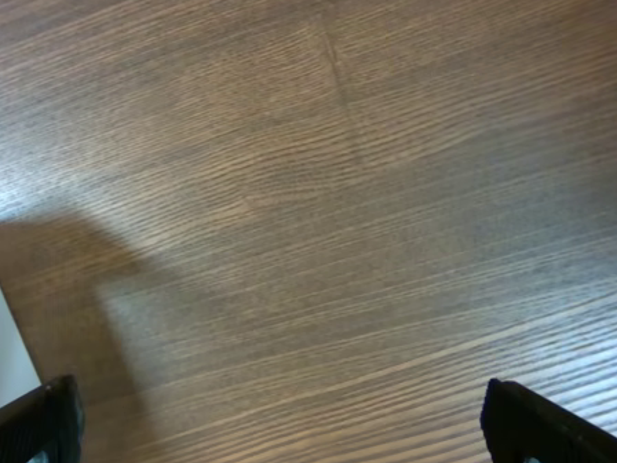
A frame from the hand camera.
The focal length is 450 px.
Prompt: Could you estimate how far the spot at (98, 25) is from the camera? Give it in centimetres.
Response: ~27.0 cm.

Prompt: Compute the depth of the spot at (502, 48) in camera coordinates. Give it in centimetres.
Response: ~27.1 cm.

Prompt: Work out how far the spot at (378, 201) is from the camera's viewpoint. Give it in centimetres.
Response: ~27.9 cm.

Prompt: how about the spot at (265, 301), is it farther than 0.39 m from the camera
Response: No.

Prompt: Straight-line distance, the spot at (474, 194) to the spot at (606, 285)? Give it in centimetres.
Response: ~10.1 cm.

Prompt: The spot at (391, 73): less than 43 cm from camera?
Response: Yes.

